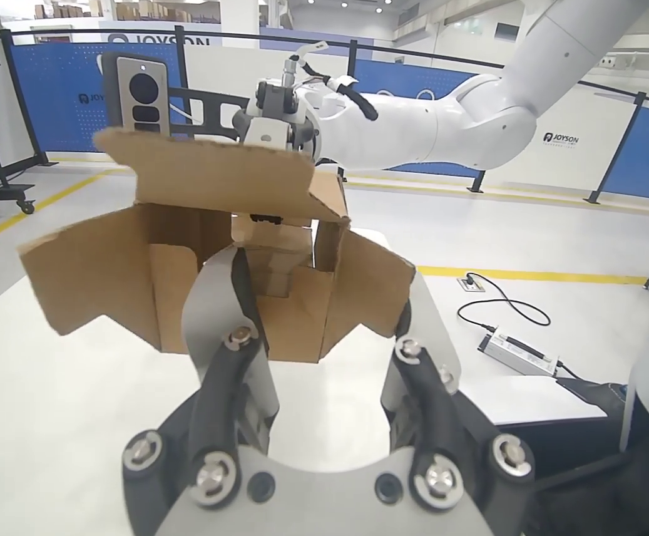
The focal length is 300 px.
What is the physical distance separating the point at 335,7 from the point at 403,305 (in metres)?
7.068

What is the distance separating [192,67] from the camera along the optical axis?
2.488 m

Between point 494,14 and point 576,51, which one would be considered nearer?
point 576,51

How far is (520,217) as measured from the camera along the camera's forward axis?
257.1cm

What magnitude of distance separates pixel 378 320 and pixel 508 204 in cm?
332.0

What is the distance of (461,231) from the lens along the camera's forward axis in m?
2.259

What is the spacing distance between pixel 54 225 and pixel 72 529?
222.6 centimetres

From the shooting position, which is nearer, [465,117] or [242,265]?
[242,265]

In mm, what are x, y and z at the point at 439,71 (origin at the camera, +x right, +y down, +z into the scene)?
(986, -1690, 2550)

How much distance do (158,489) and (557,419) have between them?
0.772m

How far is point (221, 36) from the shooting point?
97.30 inches

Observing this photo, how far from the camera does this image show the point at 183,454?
0.206 feet

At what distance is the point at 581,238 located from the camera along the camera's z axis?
229.5cm

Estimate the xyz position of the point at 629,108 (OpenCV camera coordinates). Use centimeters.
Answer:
(293.7, -154.0, 265.0)

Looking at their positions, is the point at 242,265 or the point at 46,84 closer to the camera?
the point at 242,265

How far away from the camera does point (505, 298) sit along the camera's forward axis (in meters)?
1.560

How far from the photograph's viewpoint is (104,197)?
2229mm

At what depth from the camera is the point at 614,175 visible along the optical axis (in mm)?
2981

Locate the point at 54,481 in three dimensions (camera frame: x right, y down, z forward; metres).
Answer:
(-0.214, 0.169, 0.213)

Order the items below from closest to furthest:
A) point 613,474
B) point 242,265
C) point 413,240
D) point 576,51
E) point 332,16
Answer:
point 242,265 < point 576,51 < point 613,474 < point 413,240 < point 332,16

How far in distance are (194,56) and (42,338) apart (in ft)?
9.503

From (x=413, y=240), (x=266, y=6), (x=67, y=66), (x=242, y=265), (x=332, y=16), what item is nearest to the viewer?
(x=242, y=265)

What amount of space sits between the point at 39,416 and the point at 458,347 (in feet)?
4.295
